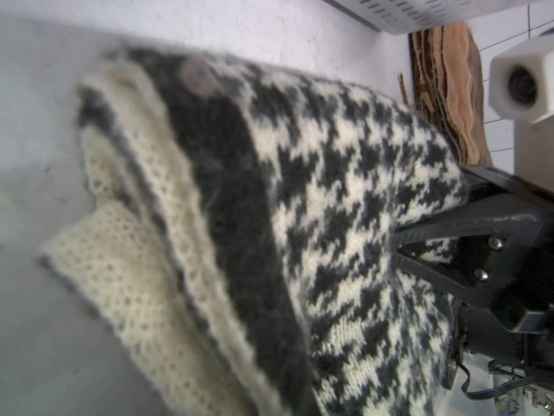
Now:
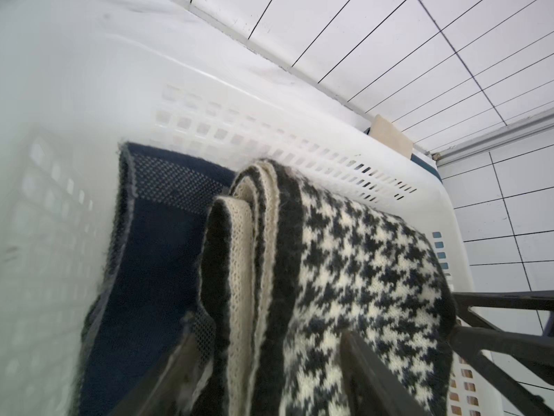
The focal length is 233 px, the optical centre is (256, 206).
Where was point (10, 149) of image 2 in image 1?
out of view
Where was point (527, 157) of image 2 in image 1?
out of view
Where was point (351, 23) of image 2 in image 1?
out of view
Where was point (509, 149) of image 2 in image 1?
out of view
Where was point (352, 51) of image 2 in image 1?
out of view
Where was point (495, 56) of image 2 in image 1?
out of view
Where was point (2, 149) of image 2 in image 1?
out of view
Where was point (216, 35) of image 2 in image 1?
out of view
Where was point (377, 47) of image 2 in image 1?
out of view
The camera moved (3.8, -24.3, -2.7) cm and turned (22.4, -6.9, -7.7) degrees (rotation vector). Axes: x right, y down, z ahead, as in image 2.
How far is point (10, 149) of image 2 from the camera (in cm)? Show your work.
In image 1: out of view, so can't triangulate
Estimated depth ≈ 6.3 cm
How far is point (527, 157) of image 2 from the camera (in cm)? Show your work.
In image 1: out of view, so can't triangulate
Estimated depth ≈ 48.3 cm
